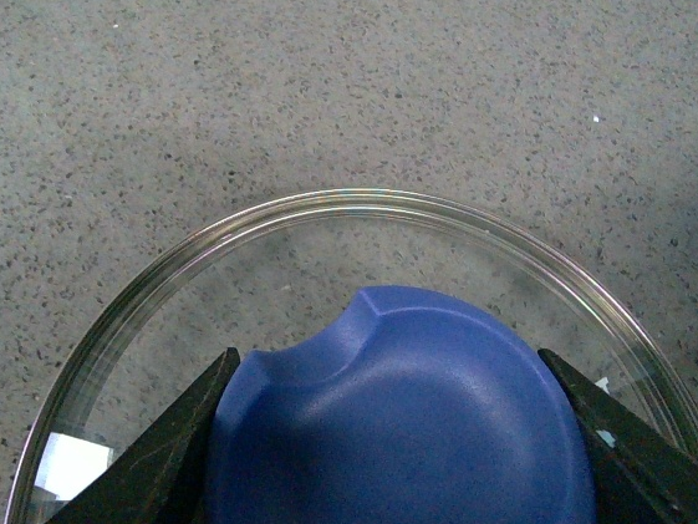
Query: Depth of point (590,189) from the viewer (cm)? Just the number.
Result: 19.6
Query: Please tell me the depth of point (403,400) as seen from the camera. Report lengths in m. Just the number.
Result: 0.087
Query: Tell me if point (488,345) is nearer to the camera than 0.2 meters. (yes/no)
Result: Yes.
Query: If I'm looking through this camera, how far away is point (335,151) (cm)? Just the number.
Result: 20.2
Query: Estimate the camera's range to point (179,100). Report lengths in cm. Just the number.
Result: 21.7
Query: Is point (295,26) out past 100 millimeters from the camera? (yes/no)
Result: Yes.
